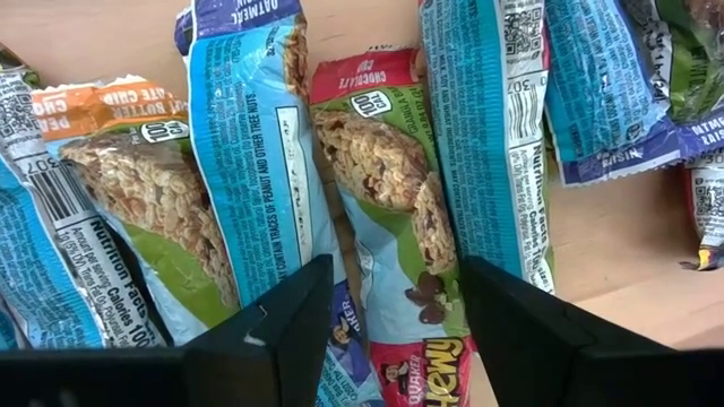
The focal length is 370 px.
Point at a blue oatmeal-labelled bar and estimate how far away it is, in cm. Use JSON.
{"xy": [255, 147], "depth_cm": 8.8}
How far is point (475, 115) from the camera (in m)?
0.097
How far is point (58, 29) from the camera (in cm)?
9.9
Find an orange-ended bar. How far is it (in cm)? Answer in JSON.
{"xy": [135, 180], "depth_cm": 8.9}
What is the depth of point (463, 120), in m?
0.099
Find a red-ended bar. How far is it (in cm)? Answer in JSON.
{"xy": [389, 226], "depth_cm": 10.0}
